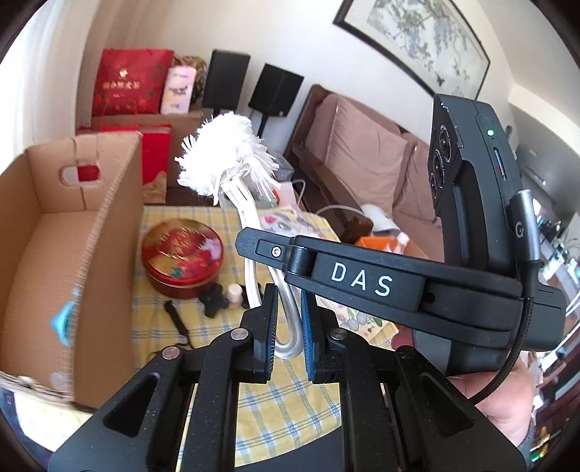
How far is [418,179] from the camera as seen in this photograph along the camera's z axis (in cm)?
131.1

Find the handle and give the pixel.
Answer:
[290,345]

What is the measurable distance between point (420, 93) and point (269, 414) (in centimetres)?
187.0

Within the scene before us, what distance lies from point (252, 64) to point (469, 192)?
3.602 ft

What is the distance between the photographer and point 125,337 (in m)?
0.159

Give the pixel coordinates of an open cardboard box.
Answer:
[44,236]

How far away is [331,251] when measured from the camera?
0.070 meters

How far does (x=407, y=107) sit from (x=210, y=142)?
1.640m

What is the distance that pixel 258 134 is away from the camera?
98.8 centimetres

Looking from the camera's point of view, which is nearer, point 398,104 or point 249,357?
point 249,357

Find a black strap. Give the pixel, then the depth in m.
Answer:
(176,320), 0.230 m

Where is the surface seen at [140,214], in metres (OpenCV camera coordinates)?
(-0.239, -0.031, 0.304)

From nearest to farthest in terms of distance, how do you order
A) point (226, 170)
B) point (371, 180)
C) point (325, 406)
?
point (226, 170)
point (325, 406)
point (371, 180)

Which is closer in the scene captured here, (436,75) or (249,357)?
(249,357)

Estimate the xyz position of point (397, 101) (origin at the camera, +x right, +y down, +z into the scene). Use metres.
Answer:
(0.742, -0.894, 1.195)

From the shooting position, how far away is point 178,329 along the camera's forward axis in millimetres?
224

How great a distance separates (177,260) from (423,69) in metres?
1.809

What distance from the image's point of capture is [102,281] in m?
0.122

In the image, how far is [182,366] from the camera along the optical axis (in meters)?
0.062

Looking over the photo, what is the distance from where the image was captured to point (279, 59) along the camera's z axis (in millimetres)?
837
